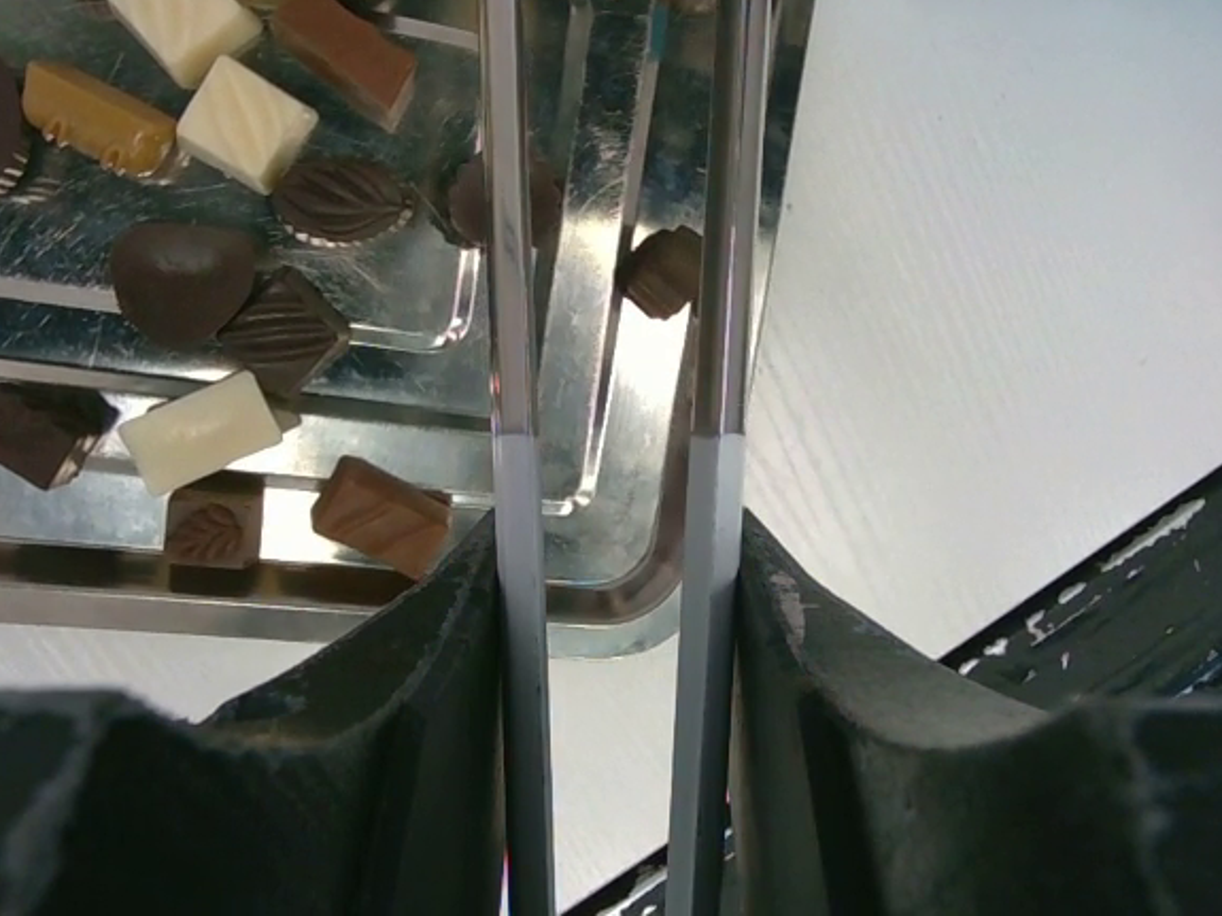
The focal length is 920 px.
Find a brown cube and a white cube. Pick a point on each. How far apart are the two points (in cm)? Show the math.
Brown cube: at (383, 517), depth ≈ 25.1 cm
White cube: at (245, 120), depth ≈ 22.9 cm
Gap across the image ≈ 10.6 cm
Depth gap = 25.1 − 22.9 = 2.2 cm
Straight-line distance = √(gap across the image² + depth gap²) = √(10.6² + 2.2²) = 10.8 cm
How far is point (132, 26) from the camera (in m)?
0.223
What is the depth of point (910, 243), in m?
0.294
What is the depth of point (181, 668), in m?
0.261
